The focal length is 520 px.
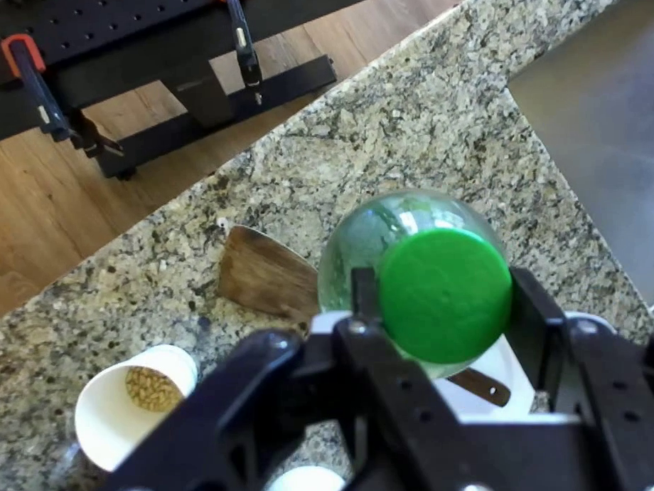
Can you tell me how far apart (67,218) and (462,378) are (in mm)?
1193

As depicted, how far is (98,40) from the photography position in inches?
21.02

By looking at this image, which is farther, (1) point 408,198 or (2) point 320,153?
(2) point 320,153

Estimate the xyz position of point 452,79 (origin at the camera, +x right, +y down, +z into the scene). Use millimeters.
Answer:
(129, -170, 530)

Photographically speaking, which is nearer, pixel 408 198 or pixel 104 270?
pixel 408 198

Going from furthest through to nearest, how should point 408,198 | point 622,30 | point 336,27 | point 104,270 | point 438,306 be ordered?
1. point 336,27
2. point 622,30
3. point 104,270
4. point 408,198
5. point 438,306

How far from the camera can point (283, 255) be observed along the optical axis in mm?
522

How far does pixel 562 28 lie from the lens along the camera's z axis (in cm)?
53.8

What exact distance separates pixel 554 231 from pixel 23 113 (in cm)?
57.0

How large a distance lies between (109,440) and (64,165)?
1.11m

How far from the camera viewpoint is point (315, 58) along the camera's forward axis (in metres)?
1.37

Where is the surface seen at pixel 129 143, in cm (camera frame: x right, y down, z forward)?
(-48.2, -25.0, 129.3)

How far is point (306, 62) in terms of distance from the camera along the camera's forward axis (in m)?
1.43

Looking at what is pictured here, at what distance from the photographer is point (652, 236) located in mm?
747

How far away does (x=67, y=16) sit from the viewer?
0.53m

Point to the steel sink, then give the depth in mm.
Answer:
[609, 122], 719 mm

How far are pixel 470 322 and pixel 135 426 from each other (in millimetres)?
414

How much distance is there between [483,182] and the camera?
0.54 metres
